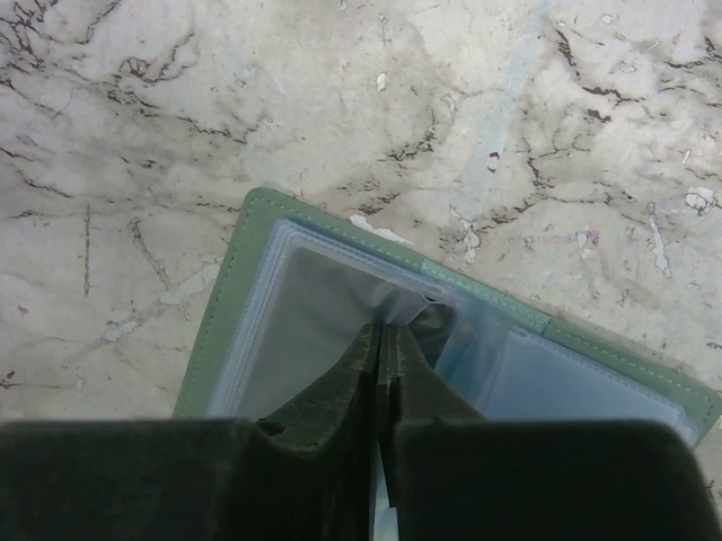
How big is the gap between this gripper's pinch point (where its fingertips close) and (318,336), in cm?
2.6

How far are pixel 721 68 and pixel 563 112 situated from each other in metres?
0.043

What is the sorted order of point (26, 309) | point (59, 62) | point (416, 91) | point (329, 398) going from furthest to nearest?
point (26, 309), point (59, 62), point (416, 91), point (329, 398)

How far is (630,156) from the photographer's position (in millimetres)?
134

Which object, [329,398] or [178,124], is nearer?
[329,398]

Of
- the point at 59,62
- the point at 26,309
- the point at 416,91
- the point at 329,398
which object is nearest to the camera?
the point at 329,398

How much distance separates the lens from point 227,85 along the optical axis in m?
0.154

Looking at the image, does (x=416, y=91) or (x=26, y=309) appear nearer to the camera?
(x=416, y=91)

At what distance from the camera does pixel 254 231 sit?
0.534 ft

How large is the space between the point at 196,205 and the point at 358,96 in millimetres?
64

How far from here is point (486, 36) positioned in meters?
0.135

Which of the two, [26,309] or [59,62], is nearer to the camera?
[59,62]

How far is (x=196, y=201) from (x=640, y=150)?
0.451 feet

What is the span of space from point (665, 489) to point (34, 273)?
0.205 meters

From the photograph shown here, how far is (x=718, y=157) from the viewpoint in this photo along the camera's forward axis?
0.130 m

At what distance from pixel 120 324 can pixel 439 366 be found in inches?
4.49

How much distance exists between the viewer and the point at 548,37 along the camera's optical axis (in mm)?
132

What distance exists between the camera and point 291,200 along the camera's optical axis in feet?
0.519

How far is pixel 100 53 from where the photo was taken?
0.524 ft

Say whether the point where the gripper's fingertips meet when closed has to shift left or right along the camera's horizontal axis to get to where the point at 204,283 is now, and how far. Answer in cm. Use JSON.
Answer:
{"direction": "left", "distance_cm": 6.0}

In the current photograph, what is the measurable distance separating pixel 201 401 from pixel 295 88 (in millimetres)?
113

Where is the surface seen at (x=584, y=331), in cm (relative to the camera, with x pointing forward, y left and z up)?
(14.8, -7.1, -1.9)

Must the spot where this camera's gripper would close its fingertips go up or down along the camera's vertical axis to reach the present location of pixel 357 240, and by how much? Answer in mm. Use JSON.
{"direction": "up", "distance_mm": 29}

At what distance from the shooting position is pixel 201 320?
0.573 feet

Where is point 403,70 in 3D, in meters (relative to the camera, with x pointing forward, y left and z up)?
(0.142, -0.012, 0.058)

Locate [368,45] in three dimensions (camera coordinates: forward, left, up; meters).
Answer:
(0.143, -0.002, 0.066)

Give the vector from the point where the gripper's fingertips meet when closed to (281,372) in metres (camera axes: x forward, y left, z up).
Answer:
(0.021, 0.034, -0.016)
